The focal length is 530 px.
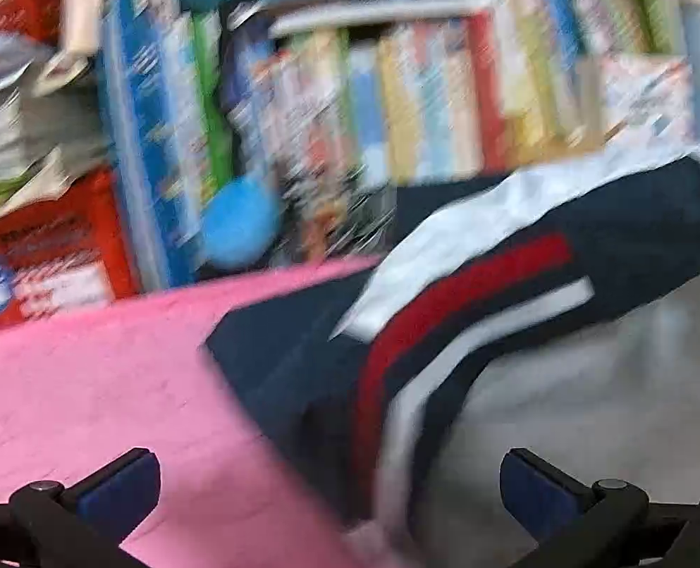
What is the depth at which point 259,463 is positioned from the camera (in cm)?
25.6

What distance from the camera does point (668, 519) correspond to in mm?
79

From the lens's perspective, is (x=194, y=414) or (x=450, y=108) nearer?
(x=194, y=414)

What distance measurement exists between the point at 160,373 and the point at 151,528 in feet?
0.482

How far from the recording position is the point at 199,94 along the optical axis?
16.71 inches

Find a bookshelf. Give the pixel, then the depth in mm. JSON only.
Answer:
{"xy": [476, 82], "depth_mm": 460}

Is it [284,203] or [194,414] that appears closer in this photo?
[194,414]

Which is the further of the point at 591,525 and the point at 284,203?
the point at 284,203

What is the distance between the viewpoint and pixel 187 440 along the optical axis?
27.7cm

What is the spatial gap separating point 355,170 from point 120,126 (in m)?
0.220

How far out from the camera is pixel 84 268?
1.439ft

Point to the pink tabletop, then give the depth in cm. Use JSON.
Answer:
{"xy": [68, 379], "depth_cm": 35.3}

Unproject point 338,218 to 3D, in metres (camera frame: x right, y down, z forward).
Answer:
(-0.011, -0.063, 0.498)

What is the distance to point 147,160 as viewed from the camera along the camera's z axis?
42.8 centimetres

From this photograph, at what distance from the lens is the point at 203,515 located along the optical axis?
225mm

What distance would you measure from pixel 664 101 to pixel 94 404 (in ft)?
1.888

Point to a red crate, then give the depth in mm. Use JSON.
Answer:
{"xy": [5, 265], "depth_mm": 430}

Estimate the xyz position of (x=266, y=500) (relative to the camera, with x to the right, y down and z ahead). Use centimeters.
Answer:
(-3.9, 10.1, 23.1)

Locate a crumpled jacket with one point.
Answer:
(581, 322)

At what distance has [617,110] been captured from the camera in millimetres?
450

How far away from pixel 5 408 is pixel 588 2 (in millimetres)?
666
